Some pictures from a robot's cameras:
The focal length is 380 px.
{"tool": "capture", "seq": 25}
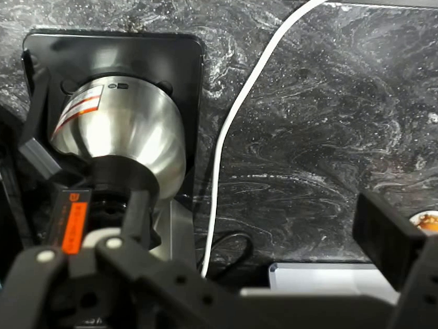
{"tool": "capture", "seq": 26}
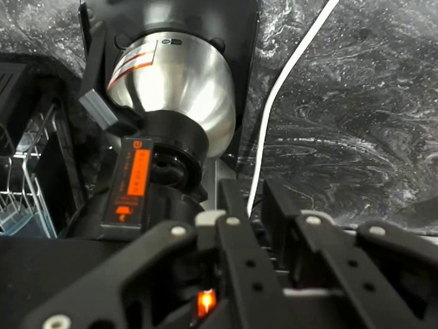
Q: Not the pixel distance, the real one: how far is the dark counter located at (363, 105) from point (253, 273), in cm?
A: 55.4
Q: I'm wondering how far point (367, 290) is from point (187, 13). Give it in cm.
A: 44.7
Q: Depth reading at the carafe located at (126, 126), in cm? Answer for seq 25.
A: 41.8
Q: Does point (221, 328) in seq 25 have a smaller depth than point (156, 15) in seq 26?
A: yes
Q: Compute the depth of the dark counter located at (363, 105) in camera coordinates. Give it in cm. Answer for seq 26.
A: 59.8
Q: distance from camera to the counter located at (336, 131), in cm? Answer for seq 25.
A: 60.3
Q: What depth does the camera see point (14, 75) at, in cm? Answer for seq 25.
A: 48.1
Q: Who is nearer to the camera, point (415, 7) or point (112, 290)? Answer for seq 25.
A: point (112, 290)
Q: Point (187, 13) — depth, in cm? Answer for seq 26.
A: 47.5
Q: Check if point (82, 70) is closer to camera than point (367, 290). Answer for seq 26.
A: no
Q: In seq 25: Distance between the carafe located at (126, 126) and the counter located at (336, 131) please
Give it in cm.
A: 33.6
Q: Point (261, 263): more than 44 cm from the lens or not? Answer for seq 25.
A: yes
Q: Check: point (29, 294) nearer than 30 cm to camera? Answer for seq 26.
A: yes
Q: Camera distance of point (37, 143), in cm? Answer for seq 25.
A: 34.0
